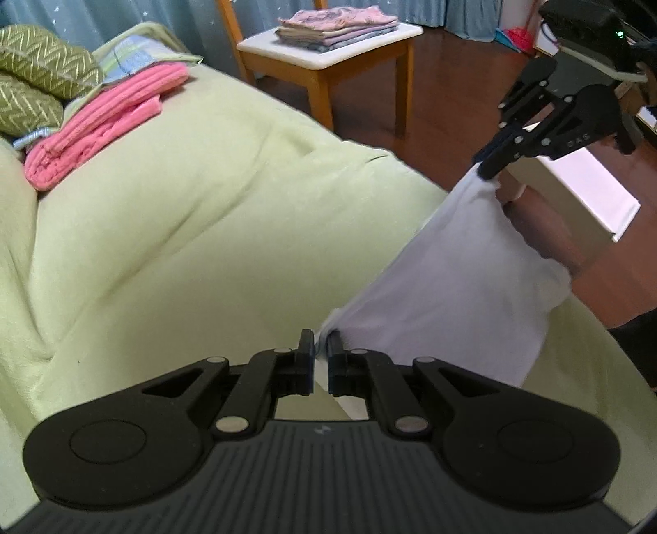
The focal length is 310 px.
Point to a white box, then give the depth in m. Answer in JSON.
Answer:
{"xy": [574, 192], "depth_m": 0.408}

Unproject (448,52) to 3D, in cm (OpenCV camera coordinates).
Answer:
(75.0, -124.5, 138.8)

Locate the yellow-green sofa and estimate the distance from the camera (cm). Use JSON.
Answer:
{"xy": [184, 205], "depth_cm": 37.6}

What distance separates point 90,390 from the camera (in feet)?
0.851

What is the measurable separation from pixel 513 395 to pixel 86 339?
1.397 feet

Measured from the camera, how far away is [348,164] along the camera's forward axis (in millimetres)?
374

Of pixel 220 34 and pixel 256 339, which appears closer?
pixel 256 339

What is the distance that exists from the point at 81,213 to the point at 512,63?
84.87 inches

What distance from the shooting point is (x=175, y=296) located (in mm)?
310

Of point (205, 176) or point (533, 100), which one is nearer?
point (533, 100)

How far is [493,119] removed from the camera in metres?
1.036

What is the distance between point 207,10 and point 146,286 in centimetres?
123.0

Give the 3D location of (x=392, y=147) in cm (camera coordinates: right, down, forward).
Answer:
(24.6, -40.0, 99.8)

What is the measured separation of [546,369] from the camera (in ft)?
0.694

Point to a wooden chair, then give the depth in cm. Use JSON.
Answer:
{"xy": [320, 59], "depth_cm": 53.9}

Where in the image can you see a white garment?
[460,279]

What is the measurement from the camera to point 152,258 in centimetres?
34.6

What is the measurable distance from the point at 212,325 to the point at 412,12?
2224 mm

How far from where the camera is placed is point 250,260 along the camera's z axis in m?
0.319

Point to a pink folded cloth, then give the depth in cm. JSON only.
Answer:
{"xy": [99, 127], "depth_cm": 47.3}

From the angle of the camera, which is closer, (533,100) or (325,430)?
(325,430)

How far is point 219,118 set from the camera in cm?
46.9
